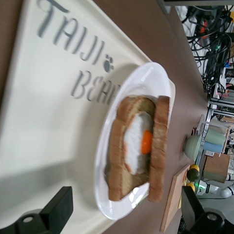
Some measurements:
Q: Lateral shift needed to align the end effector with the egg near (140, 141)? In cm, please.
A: Right: 1.2cm
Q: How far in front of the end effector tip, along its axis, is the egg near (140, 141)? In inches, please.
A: Around 3.7in
